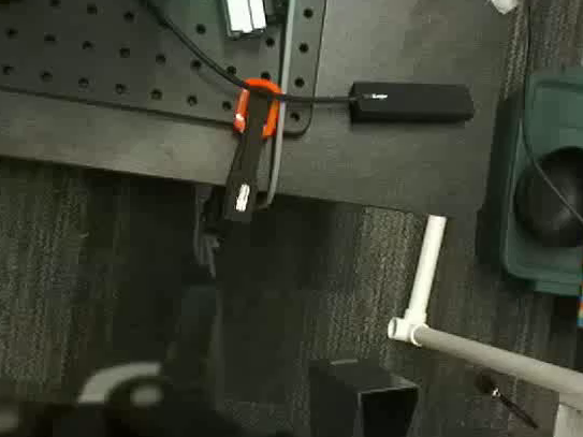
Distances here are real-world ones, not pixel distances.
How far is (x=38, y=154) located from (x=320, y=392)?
985 millimetres

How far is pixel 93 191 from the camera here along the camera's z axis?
1472mm

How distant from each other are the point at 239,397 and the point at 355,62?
101.5cm

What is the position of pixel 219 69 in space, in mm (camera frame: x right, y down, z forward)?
(-54, -110, 594)

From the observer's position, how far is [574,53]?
1726 mm

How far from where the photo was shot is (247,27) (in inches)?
23.22

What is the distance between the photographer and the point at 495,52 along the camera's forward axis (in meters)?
0.661

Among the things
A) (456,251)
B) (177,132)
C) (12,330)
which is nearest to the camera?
(177,132)

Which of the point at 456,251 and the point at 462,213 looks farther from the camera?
the point at 456,251

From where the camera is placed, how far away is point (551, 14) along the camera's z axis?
1.721 metres

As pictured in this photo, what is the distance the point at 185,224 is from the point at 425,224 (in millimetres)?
490

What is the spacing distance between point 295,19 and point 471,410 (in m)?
1.206

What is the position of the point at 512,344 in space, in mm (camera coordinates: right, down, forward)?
(470, 268, 1664)

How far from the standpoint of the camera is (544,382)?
113.6 centimetres

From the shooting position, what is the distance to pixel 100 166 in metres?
0.593

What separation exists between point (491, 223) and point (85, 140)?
1203 mm

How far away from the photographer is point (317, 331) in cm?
155.0

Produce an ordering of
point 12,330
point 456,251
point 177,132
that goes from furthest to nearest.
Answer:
point 456,251 > point 12,330 > point 177,132

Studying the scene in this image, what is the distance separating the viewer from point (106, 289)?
1.457m

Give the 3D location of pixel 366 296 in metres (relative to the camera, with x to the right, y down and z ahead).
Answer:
(0.150, 0.158, 1.570)

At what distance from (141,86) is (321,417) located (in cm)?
98.3

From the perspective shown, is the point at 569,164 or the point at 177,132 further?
the point at 569,164
